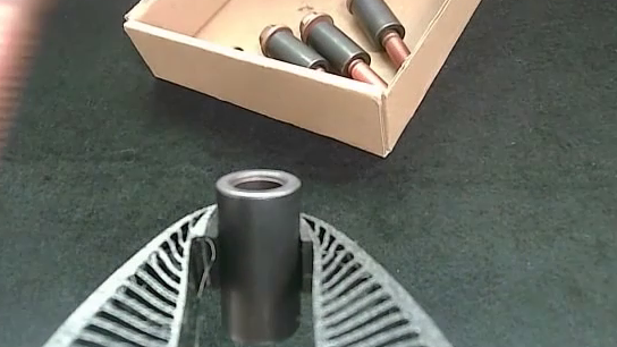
> What's the camera's distance to the box?
about 24.2 centimetres
> What's the depth of the dark sleeve in this frame?
about 11.1 centimetres
> open gripper how much for the dark sleeve?
about 1.8 centimetres
